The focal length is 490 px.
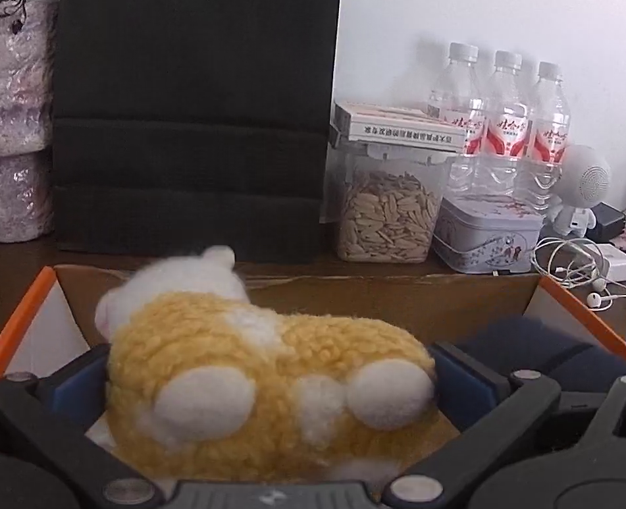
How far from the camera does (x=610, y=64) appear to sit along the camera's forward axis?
21.88 inches

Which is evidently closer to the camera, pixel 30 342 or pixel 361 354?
pixel 361 354

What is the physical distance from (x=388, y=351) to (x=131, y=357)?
2.53 inches

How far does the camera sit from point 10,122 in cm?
37.3

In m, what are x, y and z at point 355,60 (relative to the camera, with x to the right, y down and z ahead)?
(0.050, -0.214, 0.515)

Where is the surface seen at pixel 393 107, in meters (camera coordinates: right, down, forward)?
(0.086, -0.152, 0.495)

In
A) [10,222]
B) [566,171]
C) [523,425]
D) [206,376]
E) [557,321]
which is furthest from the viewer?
[566,171]

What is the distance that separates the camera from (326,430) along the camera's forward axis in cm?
11.5

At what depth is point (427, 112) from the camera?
21.20 inches

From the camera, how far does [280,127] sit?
1.374ft

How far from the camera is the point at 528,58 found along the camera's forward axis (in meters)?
0.536

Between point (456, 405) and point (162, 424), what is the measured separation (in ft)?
0.234

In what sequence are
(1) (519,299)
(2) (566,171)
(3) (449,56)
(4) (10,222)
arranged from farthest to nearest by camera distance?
(2) (566,171) → (3) (449,56) → (4) (10,222) → (1) (519,299)

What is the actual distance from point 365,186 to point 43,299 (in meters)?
0.303

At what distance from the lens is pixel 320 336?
126mm

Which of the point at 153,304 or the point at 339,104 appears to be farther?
the point at 339,104

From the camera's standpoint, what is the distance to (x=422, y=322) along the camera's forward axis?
318 mm

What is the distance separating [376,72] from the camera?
20.66 inches

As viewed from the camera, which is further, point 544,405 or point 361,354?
point 361,354

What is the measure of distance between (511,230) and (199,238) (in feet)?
1.024

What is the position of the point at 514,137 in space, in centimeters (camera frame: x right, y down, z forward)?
(23.5, -13.1, 52.4)

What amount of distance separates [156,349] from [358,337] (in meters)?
0.051

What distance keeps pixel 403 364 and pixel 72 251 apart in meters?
0.404
